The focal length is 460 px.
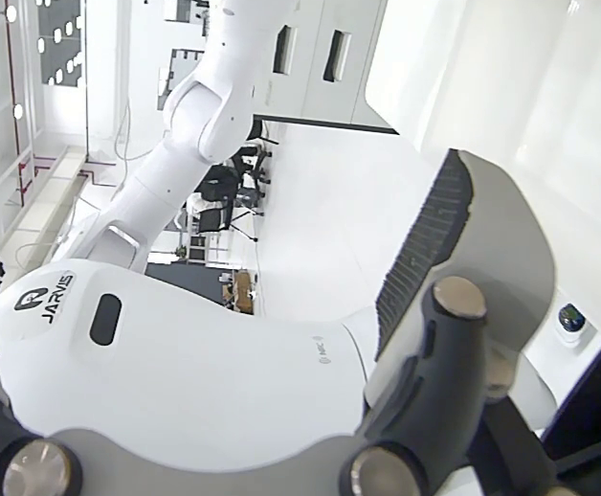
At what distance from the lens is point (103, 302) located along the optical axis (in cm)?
45.2

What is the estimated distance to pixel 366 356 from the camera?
51.8 centimetres

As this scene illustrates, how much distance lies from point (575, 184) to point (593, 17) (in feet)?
0.485

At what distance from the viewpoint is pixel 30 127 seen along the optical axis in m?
5.933

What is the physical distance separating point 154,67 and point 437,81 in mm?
6116

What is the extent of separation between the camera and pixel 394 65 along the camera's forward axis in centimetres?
83.5

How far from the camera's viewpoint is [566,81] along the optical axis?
444 mm

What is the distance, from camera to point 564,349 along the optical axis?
1.718ft

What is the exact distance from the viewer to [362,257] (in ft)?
9.618

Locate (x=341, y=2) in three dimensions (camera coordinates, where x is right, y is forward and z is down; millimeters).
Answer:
(90, 1015, -562)

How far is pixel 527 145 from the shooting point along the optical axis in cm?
50.1

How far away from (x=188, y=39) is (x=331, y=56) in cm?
544.4

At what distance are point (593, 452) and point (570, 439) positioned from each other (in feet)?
0.093

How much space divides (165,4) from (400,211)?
15.793 feet

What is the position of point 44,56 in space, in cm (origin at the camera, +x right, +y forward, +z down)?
(-362.3, 561.0, -263.4)

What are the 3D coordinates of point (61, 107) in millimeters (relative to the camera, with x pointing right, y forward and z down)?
(-3557, 6058, -2000)

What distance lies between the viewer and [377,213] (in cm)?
274.5
